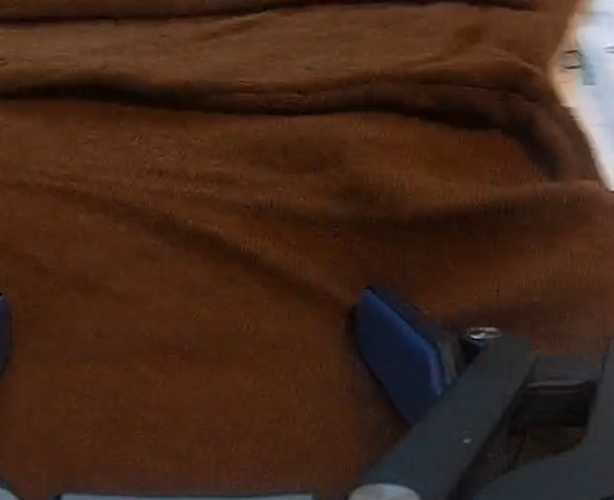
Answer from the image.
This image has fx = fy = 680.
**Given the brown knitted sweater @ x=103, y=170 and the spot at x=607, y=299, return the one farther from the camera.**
brown knitted sweater @ x=103, y=170

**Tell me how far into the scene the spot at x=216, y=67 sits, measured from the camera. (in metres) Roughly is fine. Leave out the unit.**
0.20

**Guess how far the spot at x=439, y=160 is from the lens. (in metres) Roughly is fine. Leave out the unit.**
0.18

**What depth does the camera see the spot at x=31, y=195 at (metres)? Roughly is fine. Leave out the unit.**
0.17

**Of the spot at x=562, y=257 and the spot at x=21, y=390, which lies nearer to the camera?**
spot at x=21, y=390

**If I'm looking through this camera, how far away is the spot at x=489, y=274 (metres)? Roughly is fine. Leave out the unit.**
0.15

